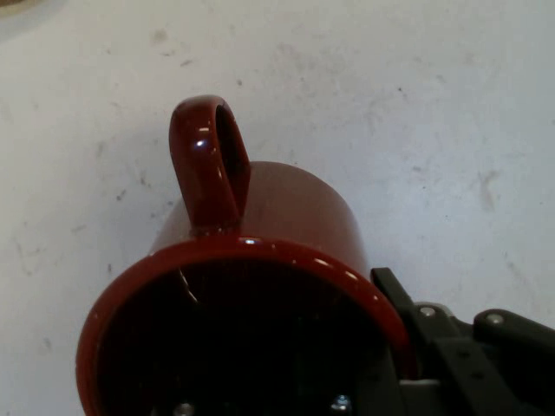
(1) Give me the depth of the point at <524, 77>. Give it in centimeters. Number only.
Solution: 27.4
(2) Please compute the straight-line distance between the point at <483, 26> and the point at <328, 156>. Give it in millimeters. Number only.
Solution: 108
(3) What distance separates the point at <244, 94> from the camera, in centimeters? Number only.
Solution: 30.1
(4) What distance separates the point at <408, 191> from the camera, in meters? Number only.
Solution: 0.272
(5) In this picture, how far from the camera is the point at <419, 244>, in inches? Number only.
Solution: 10.5
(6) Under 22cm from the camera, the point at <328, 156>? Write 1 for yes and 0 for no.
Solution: 0
